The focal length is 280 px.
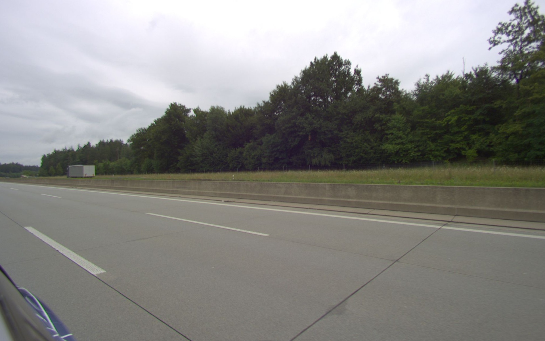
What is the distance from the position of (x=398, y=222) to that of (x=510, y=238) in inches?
101

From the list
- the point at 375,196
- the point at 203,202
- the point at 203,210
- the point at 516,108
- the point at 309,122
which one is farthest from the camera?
the point at 309,122

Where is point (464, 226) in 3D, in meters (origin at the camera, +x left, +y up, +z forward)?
(-5.18, -1.45, 7.47)

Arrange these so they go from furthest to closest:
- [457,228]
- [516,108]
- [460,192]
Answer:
[516,108] → [460,192] → [457,228]

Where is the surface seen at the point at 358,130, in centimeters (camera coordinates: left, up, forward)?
(-1559, 660, 4898)

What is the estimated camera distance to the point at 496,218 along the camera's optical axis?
8198mm

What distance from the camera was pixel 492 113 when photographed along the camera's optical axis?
139ft

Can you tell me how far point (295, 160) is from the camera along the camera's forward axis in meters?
55.1

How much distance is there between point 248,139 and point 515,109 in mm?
51606

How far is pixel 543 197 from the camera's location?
304 inches

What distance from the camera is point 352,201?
11275 millimetres

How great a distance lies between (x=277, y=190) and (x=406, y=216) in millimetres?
6253

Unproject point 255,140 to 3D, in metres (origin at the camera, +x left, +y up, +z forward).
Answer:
(3.30, 7.07, 71.91)

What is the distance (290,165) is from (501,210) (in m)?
52.2

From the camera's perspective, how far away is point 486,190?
8.57m

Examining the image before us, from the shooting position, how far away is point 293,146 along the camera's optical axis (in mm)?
52783

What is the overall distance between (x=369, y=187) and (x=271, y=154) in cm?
4839

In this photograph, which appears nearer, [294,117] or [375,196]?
[375,196]

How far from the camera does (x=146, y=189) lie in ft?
75.7

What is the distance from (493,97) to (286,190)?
43.8 metres

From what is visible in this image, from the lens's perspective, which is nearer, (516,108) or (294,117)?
(516,108)

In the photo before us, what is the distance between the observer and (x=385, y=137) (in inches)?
1814

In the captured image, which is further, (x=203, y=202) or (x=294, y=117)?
(x=294, y=117)
